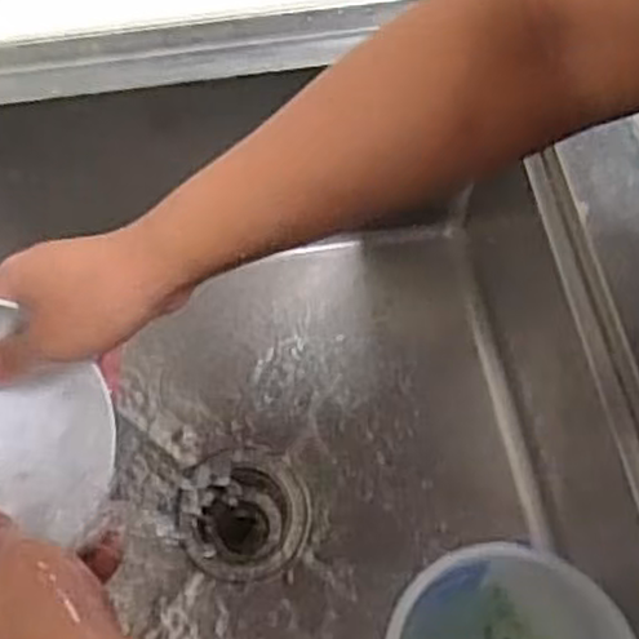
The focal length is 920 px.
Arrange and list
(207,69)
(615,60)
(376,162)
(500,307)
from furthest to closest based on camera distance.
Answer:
1. (500,307)
2. (207,69)
3. (376,162)
4. (615,60)

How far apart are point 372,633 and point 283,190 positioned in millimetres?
517

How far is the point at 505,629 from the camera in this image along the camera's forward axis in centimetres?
73.4

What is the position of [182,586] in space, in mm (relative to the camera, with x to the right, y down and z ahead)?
(-117, 221, 810)

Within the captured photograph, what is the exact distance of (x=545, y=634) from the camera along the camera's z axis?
73.2cm

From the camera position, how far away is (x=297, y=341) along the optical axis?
896 mm

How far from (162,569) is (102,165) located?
1.139 ft

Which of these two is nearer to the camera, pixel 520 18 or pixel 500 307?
pixel 520 18

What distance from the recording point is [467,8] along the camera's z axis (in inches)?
13.53

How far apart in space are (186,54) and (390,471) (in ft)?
1.339

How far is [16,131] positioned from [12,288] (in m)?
0.284

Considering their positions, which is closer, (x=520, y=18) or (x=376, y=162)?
(x=520, y=18)

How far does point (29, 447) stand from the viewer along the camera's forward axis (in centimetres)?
47.9

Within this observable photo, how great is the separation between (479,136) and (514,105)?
0.063 feet

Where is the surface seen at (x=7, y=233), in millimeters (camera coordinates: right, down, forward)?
(-287, -79, 826)

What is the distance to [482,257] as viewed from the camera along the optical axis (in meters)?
0.804

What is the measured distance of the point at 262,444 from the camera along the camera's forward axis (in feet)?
2.819

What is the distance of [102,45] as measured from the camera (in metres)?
0.666

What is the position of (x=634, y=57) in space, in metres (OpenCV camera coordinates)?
(0.112, -0.094, 0.329)

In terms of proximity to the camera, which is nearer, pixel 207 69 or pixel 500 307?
pixel 207 69

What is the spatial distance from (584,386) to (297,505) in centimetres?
27.5

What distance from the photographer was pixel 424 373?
88.0cm

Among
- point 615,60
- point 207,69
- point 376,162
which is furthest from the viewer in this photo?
point 207,69
